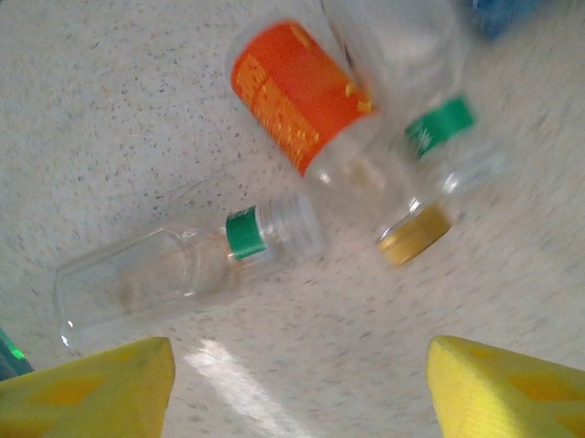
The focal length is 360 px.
viewer distance to the spot at (315, 182) (m) = 0.203
distance the spot at (446, 343) to the spot at (383, 249) (m) = 0.110
camera range to the spot at (383, 249) (m) = 0.193
the spot at (517, 302) observed depth (m) = 0.203
measured depth of the spot at (549, 204) (m) = 0.207
the spot at (374, 187) camera depth (m) = 0.203
